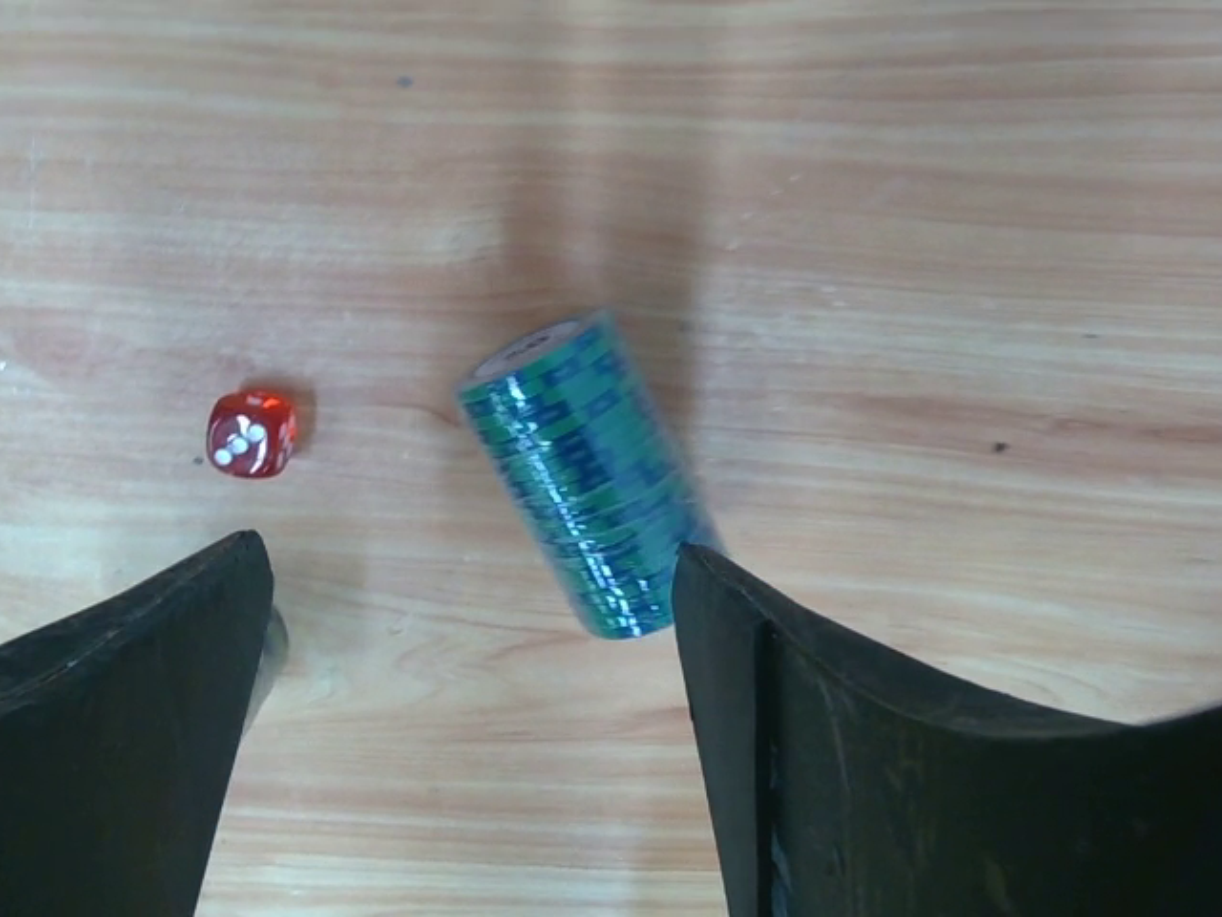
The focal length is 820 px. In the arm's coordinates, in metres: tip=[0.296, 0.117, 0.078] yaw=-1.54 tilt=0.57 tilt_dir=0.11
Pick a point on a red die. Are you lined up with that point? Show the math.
Red die: at (247, 440)
Spot straight below the gripper: (492, 446)
Offset right in the image ~ -0.058 m
Offset up in the image ~ 0.006 m
Image right, in the arm's axes = (cos(yaw), sin(yaw)) = (cos(-1.54), sin(-1.54)) = (0.031, -1.000)
Image up, in the arm's axes = (-sin(yaw), cos(yaw)) = (1.000, 0.031)
Move = offset right * image right + offset up * image up = -0.058 * (0.031, -1.000) + 0.006 * (1.000, 0.031) = (0.004, 0.058) m
Target = tip + move = (0.296, 0.117) + (0.004, 0.058) = (0.300, 0.175) m
Length of the move = sqrt(0.004**2 + 0.058**2) = 0.058 m
Lined up (within 0.02 m)? 0.058 >= 0.02, so no
